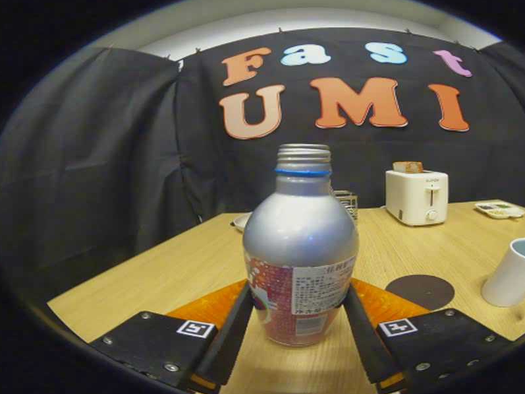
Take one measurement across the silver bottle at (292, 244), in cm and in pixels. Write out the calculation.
Actual span ≈ 5.9 cm
Edges: (244, 244), (358, 244)
Apparent span = 358 - 244 = 114 px
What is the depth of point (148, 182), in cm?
79.5
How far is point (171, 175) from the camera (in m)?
0.884
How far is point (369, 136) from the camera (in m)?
0.743
